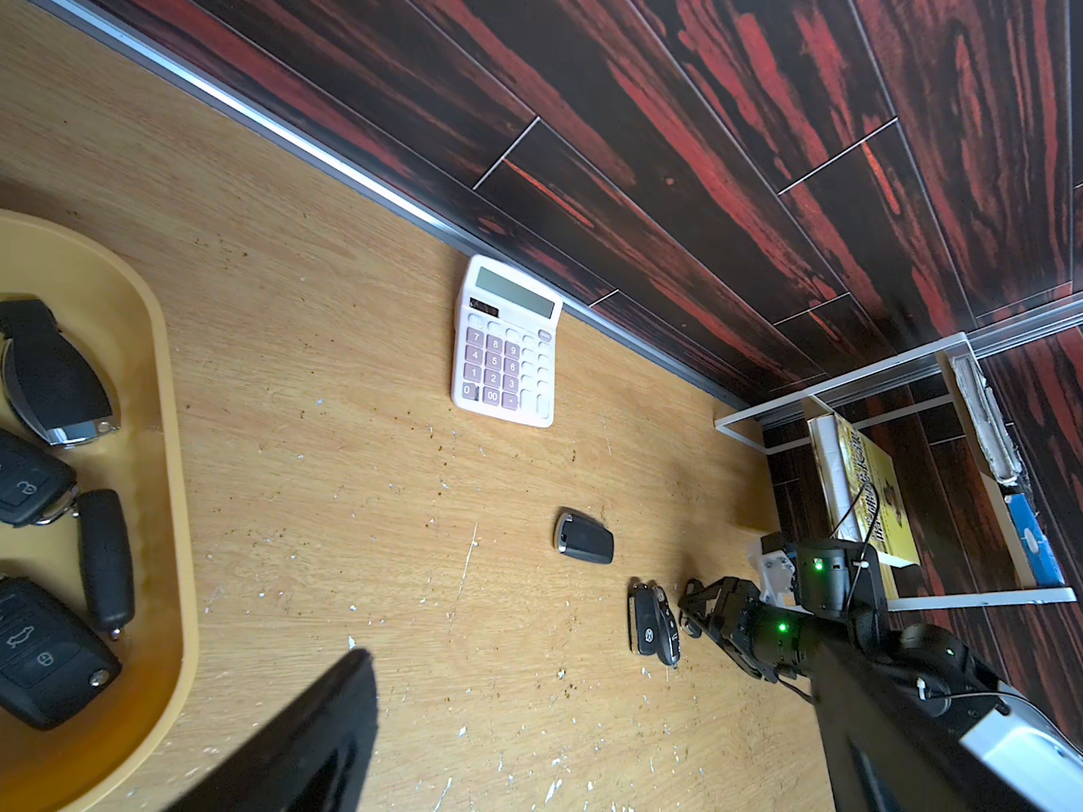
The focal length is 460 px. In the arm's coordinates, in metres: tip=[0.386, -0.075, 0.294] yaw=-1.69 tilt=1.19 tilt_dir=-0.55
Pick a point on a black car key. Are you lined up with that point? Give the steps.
Black car key: at (61, 672)
Going straight down, the gripper lands at: (240, 688)
Error right in the image ≈ -0.077 m
Error up in the image ≈ 0.006 m
Image right, in the arm's axes = (cos(yaw), sin(yaw)) = (cos(-1.69), sin(-1.69)) = (-0.119, -0.993)
Image up, in the arm's axes = (-sin(yaw), cos(yaw)) = (0.993, -0.119)
Move = error right · image right + error up · image up = -0.077 · (-0.119, -0.993) + 0.006 · (0.993, -0.119) = (0.015, 0.076) m
New position = tip + move = (0.386, -0.075) + (0.015, 0.076) = (0.401, 0.001) m
Distance to move = √(0.015² + 0.076²) = 0.077 m
Lined up (within 0.02 m)? 0.077 ≥ 0.02, so no
